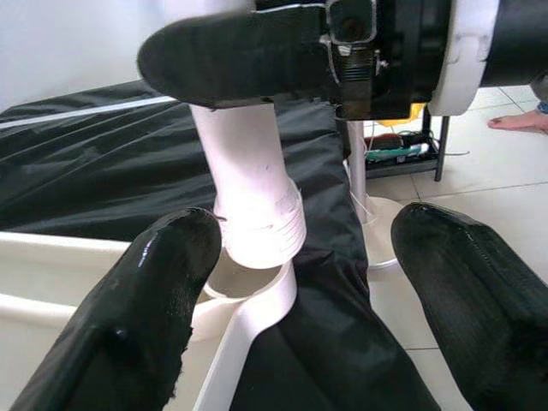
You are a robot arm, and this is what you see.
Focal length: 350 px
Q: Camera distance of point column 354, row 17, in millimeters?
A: 75 millimeters or so.
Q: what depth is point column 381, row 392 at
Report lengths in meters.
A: It's roughly 0.172 meters from the lens.
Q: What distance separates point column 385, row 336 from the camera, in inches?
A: Looks like 7.6 inches.
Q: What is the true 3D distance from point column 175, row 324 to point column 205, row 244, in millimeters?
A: 26 millimeters
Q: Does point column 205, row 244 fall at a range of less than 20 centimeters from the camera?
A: yes
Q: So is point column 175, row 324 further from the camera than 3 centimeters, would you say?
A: yes
